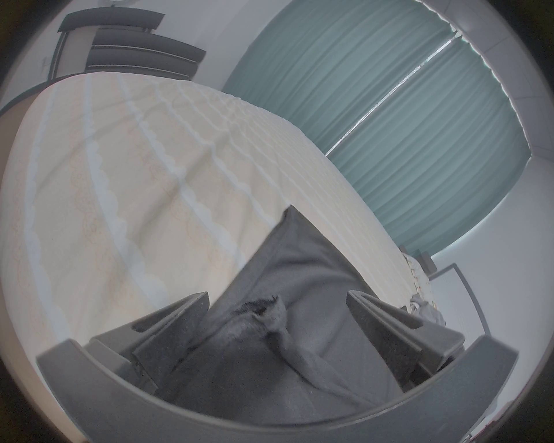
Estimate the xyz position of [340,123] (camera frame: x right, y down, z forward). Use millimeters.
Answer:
(639, -979, 1254)

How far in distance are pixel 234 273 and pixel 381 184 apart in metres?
1.669

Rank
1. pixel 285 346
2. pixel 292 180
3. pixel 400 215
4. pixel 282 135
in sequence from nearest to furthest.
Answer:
pixel 285 346
pixel 292 180
pixel 282 135
pixel 400 215

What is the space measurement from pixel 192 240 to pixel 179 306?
66 mm

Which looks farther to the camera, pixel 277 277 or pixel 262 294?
pixel 277 277

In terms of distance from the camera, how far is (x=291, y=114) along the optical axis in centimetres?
141.2

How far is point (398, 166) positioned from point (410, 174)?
0.491ft

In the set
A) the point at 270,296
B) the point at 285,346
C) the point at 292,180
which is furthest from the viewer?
the point at 292,180

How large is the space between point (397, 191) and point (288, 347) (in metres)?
1.734

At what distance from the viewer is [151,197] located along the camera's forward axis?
0.111 m

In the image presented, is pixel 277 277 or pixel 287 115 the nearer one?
pixel 277 277

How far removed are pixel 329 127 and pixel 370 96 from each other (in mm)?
528

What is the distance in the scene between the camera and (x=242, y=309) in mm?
112

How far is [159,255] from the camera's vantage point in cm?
9.7

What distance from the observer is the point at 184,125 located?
7.88 inches

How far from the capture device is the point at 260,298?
0.125 meters

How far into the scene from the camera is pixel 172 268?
0.322 ft

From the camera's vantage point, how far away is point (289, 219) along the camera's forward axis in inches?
8.96

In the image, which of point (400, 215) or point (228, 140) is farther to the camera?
point (400, 215)

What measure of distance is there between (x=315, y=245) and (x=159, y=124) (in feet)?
0.992

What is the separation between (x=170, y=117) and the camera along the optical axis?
0.188 meters

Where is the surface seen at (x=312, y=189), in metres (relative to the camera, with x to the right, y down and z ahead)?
(0.097, -0.086, 0.394)

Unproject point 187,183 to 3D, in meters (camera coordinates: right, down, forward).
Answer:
(-0.097, -0.042, 0.148)
